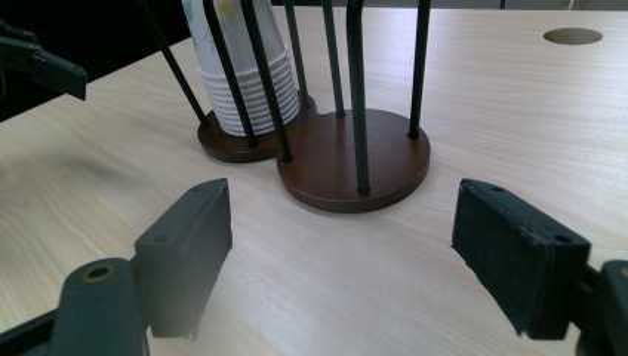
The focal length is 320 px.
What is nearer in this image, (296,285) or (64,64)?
(296,285)

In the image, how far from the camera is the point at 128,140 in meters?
0.319

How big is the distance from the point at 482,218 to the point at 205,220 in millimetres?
71

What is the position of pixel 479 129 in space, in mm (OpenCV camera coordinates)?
(124, -36, 240)

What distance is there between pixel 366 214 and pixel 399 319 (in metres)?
0.066

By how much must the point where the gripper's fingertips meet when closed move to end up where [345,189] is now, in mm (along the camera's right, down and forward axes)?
(11, 1, 86)

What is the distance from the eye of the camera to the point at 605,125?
0.723 ft

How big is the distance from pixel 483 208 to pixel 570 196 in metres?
0.140

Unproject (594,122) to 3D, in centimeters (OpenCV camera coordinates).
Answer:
(19.8, -3.9, 22.5)

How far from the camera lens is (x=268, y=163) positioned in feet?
0.816

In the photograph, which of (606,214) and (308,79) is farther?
(308,79)

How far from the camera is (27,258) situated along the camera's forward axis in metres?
0.214

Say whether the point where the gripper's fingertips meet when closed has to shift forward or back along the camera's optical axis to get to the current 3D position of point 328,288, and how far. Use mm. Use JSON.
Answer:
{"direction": "forward", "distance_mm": 50}

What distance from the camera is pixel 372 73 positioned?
0.342 metres

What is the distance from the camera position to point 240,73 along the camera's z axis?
229 mm

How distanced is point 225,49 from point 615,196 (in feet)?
0.790

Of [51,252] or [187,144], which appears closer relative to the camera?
[51,252]

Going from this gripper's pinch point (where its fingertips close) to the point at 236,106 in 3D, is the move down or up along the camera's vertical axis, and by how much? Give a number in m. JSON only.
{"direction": "up", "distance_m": 0.057}

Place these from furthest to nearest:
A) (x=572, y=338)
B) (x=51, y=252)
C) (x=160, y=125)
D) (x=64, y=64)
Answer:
(x=160, y=125), (x=64, y=64), (x=51, y=252), (x=572, y=338)

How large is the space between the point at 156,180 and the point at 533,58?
363 mm

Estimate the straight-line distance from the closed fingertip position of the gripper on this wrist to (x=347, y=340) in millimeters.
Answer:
71

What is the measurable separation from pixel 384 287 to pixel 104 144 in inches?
12.02

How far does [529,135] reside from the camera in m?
0.225

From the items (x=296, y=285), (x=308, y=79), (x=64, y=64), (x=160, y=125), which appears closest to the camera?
(x=296, y=285)

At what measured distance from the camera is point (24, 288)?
0.637ft

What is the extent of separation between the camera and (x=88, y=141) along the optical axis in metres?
0.332

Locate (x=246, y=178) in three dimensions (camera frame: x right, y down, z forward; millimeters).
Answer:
(-50, 1, 240)
